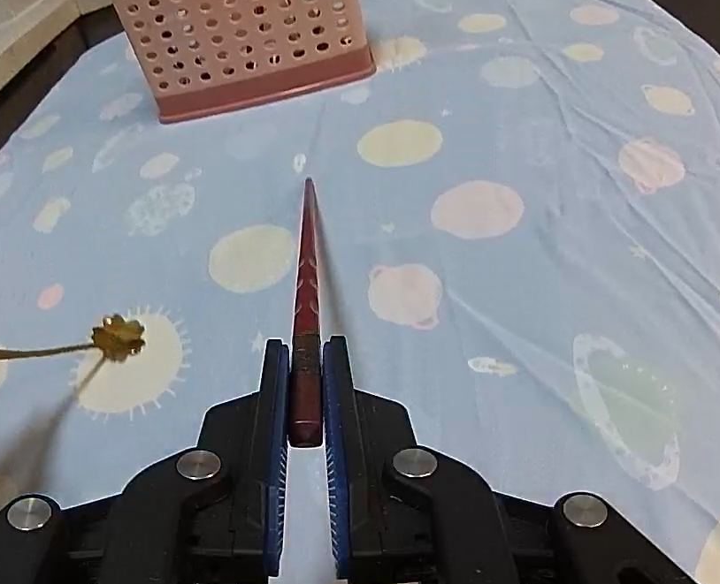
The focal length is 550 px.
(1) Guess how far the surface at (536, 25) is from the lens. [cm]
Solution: Approx. 42.2 cm.
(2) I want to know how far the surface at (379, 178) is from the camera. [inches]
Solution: Approx. 12.5 in.
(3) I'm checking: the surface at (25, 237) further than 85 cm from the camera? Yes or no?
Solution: No.
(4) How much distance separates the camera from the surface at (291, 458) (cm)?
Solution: Approx. 21.1 cm.
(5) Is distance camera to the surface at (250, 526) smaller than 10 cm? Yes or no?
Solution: Yes.
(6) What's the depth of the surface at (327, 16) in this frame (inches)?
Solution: Approx. 14.6 in.
